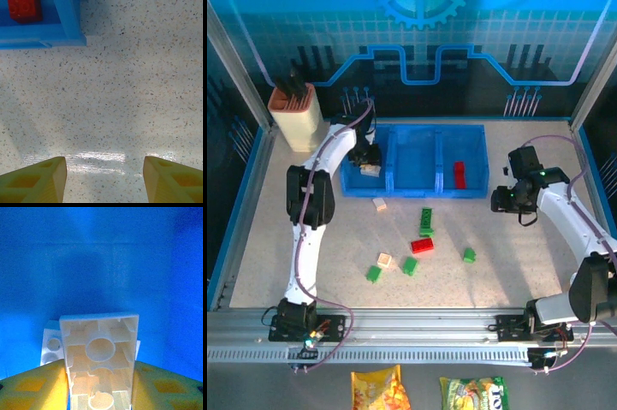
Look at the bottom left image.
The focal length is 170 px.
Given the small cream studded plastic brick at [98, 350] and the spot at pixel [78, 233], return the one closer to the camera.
The small cream studded plastic brick at [98, 350].

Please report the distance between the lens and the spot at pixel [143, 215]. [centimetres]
10.9 centimetres.

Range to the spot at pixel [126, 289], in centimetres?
12.0 centimetres.

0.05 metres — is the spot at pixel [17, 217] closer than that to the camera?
No.

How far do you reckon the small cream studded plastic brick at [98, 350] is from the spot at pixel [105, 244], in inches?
2.8 inches.

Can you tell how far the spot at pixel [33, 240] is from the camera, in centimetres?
10.4 centimetres.

